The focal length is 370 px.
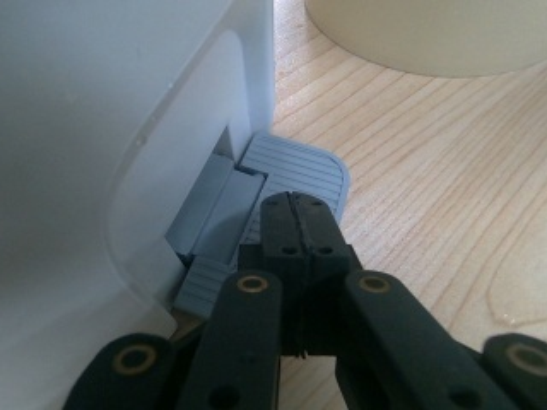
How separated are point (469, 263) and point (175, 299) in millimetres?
92

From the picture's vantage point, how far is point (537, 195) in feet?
0.43

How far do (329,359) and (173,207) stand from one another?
0.206 feet

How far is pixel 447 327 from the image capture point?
0.11 m

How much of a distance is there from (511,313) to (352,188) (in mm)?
61

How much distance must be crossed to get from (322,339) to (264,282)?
0.79 inches

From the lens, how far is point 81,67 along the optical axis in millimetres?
41

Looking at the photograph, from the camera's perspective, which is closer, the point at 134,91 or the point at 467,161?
the point at 134,91

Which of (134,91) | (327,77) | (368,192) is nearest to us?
(134,91)

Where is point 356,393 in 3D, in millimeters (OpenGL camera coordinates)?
(15, -34, -68)

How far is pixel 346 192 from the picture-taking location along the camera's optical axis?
0.13m

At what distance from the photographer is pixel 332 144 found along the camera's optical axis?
0.14 m

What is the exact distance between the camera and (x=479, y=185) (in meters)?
0.14

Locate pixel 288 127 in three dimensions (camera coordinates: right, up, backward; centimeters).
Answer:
(0.6, 3.1, -15.0)

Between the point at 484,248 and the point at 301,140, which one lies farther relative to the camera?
the point at 301,140

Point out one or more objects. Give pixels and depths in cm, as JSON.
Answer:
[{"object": "grey pedal", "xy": [293, 175], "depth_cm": 12.8}]

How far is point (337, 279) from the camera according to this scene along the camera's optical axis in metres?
0.08

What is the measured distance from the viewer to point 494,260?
0.12 m
